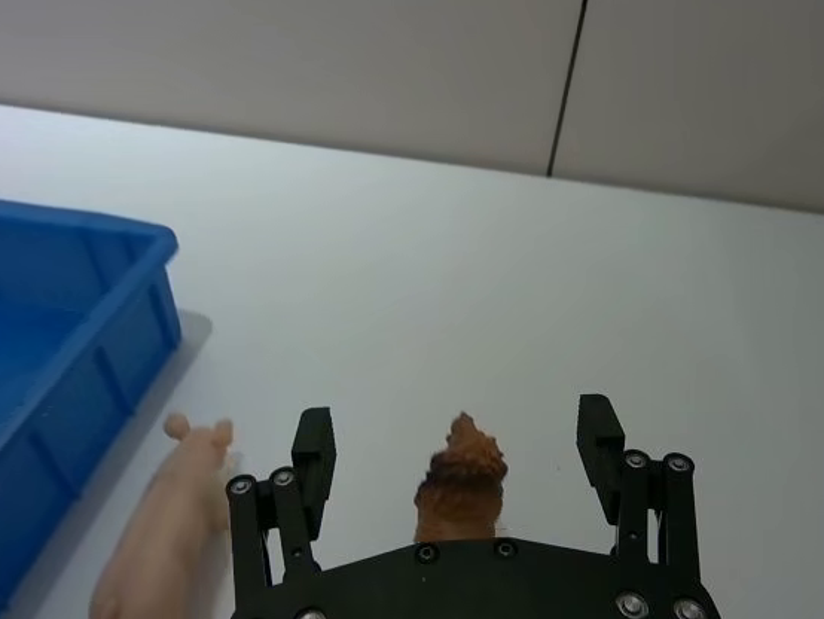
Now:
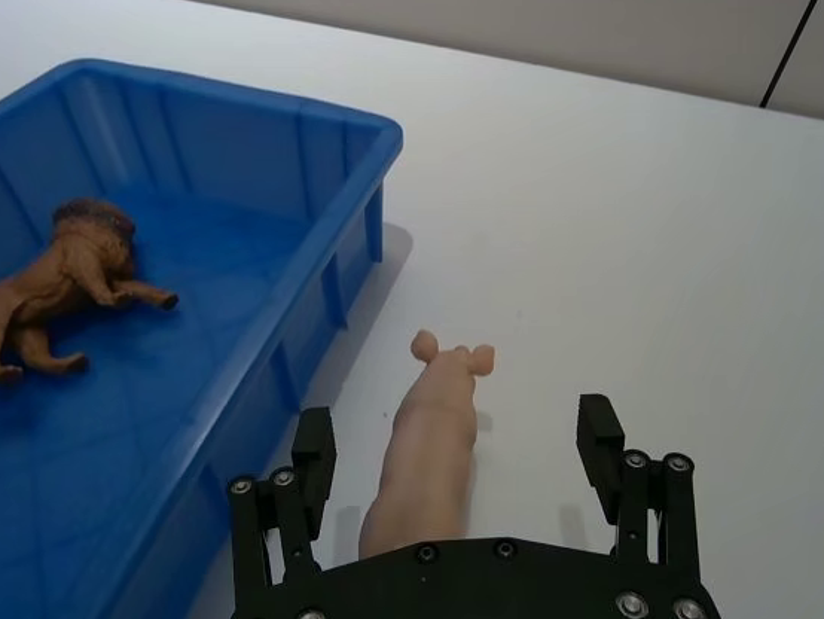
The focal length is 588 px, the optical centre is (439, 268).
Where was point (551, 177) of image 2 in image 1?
[349, 255]
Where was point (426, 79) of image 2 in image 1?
[247, 171]
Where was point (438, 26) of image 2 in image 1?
[262, 120]
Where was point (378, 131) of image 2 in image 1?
[154, 238]
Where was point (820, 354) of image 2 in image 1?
[559, 391]
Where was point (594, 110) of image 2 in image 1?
[397, 189]
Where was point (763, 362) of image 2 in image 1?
[510, 403]
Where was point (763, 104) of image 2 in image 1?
[549, 173]
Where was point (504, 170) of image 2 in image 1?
[308, 252]
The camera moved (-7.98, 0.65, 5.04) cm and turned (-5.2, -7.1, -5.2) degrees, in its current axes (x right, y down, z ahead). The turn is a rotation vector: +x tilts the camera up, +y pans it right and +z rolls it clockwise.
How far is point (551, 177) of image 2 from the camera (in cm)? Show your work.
Match in image 1: (349, 255)
Lens distortion: small
Without the rotation = (349, 255) rotated by (5.2, 7.1, 5.2) degrees = (426, 197)
Parallax in x = 426 − 551 = -125 px
Pixels from centre = 426 − 439 = -13 px
Depth = (focal length × move right − pixels from centre × move ahead) / parallax = (588 × (-7.98) − (-13) × 5.04) / (-125) = (-4692.24 − (-65.52)) / (-125) = -4626.72 / (-125) = 37.0 cm
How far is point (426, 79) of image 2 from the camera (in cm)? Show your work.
Match in image 1: (247, 171)
Lens distortion: small
Without the rotation = (247, 171) rotated by (5.2, 7.1, 5.2) degrees = (334, 105)
Parallax in x = 334 − 426 = -92 px
Pixels from centre = 334 − 439 = -105 px
Depth = (focal length × move right − pixels from centre × move ahead) / parallax = (588 × (-7.98) − (-105) × 5.04) / (-92) = (-4692.24 − (-529.2)) / (-92) = -4163.04 / (-92) = 45.3 cm
